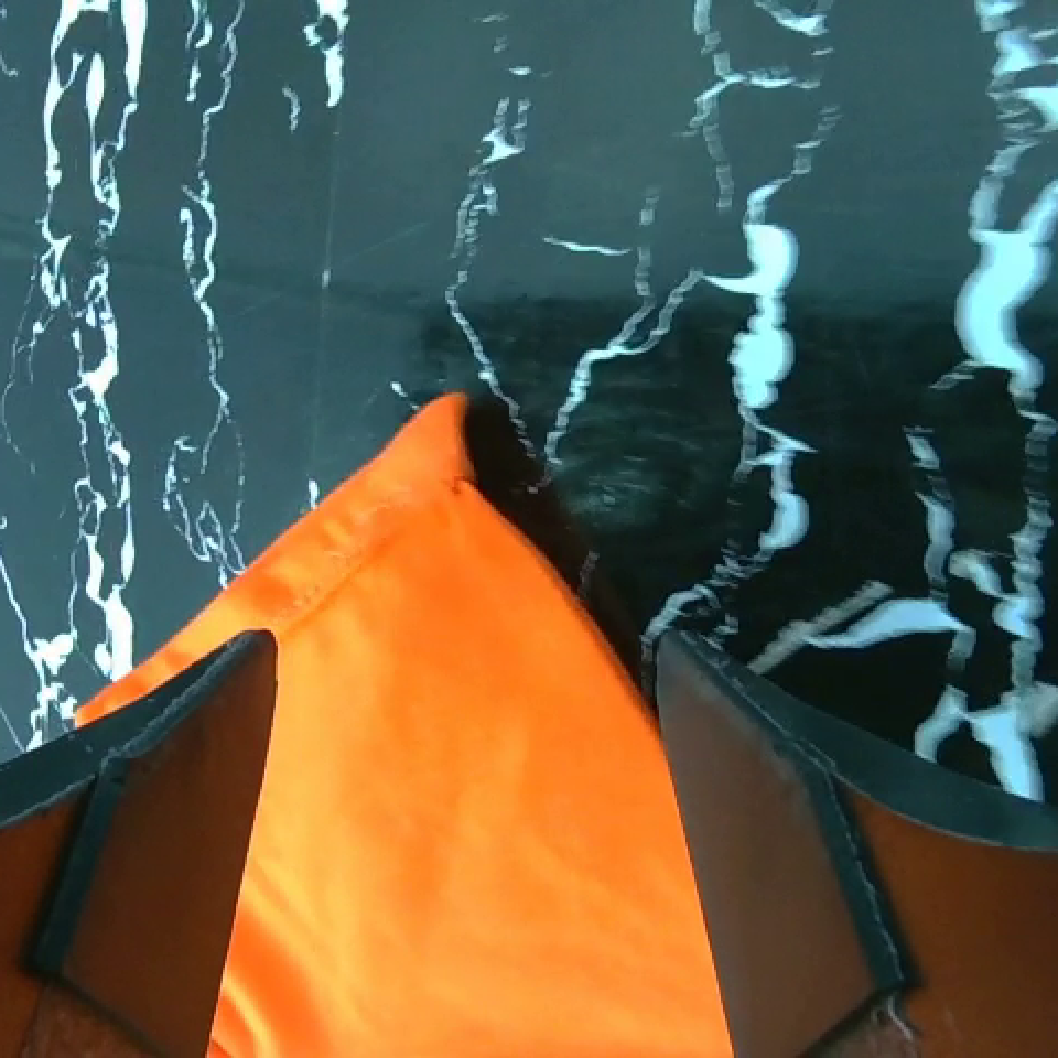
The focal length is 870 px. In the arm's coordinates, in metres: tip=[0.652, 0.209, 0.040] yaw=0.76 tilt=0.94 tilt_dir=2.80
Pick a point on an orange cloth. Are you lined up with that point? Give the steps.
Orange cloth: pixel (468, 882)
Where the gripper would land if lowered straight down: (515, 634)
Offset right in the picture ≈ -0.014 m
Offset up in the picture ≈ -0.056 m
Picture right, in the arm's axes = (cos(yaw), sin(yaw)) = (cos(0.76), sin(0.76)) = (0.725, 0.689)
Picture up, in the arm's axes = (-sin(yaw), cos(yaw)) = (-0.689, 0.725)
Move = offset right × picture right + offset up × picture up = -0.014 × (0.725, 0.689) + (-0.056) × (-0.689, 0.725) = (0.028, -0.050) m
Target = tip + move = (0.652, 0.209) + (0.028, -0.050) = (0.680, 0.159) m
Length of the move = √(0.028² + (-0.050)²) = 0.057 m
Lined up (within 0.02 m)? 0.057 ≥ 0.02, so no
